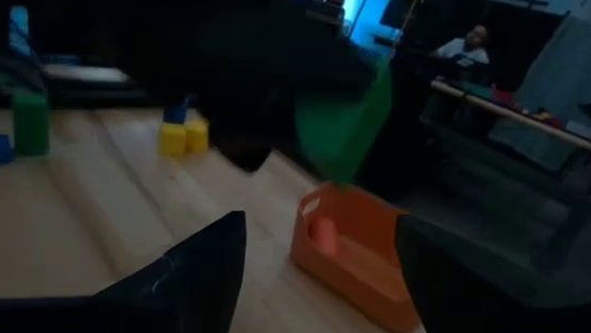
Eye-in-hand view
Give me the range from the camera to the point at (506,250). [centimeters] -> 243.4 cm or so.
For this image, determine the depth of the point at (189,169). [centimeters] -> Roughly 44.6 cm.
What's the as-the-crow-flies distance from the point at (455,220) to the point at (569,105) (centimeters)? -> The distance is about 123.6 cm.
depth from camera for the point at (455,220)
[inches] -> Roughly 102.7 in.
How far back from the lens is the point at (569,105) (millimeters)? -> Approximately 2648 mm.
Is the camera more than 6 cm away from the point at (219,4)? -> yes
